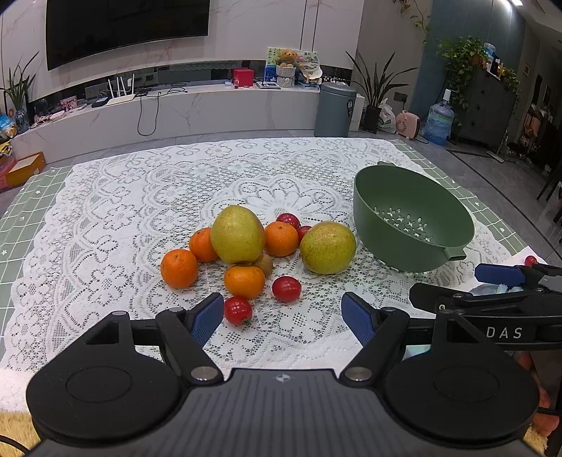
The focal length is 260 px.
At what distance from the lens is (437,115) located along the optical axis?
2.025m

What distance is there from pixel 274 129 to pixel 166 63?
95.7 cm

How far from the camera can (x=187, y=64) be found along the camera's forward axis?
1533mm

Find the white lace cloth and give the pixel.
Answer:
(123, 210)

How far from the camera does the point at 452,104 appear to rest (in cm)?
206.6

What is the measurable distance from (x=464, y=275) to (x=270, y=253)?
0.318 metres

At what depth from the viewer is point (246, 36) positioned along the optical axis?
147.4 centimetres

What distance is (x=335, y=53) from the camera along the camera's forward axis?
1.732 metres

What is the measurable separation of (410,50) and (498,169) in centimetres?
160.7

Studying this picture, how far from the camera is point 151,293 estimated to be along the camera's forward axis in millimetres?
283

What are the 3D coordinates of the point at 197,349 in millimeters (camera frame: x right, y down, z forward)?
(-26, 35, 72)

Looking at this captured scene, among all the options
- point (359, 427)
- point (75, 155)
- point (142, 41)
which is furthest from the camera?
point (75, 155)

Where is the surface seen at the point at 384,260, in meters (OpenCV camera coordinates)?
(0.138, 0.034, 0.333)

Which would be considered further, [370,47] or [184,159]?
[370,47]

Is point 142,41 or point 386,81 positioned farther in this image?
point 386,81

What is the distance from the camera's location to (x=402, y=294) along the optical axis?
313mm

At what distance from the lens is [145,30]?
3.784 ft

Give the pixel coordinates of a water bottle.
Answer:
(437, 123)

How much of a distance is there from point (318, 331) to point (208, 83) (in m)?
1.922
